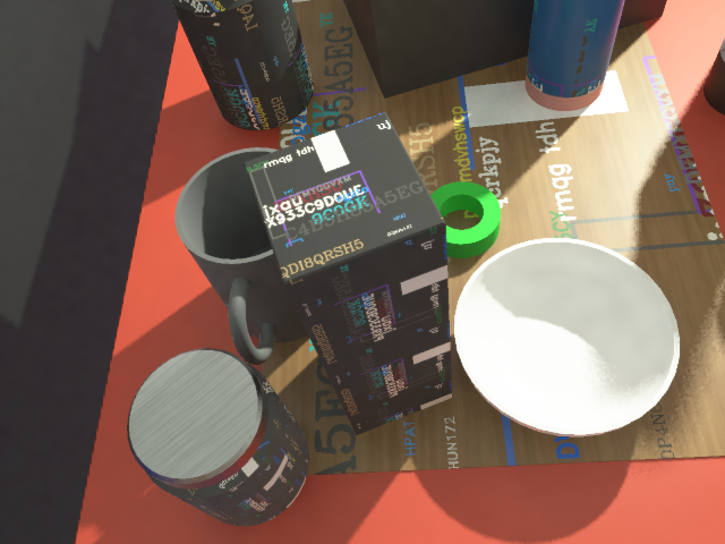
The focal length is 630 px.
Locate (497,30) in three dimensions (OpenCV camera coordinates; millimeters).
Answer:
(113, -203, 529)

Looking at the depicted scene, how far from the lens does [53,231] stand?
822 mm

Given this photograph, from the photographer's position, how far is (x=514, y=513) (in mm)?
371

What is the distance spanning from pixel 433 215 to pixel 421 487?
0.208m

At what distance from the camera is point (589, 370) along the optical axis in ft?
1.325

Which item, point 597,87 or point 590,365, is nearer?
point 590,365

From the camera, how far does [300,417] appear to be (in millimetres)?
417

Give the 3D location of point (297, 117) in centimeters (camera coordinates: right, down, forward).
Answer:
(-5.8, -13.7, 56.1)

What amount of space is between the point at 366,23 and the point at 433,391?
0.318m

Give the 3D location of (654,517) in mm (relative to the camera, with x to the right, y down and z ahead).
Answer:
(166, 140, 360)

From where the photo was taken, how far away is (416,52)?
0.526m

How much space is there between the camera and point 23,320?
29.33 inches

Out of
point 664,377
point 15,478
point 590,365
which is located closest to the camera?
point 664,377

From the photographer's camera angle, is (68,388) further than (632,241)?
Yes

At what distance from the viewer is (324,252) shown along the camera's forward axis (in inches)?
9.61

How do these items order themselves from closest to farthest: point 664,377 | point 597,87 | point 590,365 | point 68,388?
point 664,377
point 590,365
point 597,87
point 68,388

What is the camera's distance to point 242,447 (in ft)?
0.992

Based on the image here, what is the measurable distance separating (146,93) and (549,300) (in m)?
0.950

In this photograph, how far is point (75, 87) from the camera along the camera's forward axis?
35.66 inches

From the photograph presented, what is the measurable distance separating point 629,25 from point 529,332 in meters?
0.322

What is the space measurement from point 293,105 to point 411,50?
109mm

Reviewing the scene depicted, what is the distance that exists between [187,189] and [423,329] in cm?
17.8

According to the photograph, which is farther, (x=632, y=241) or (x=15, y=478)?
(x=15, y=478)
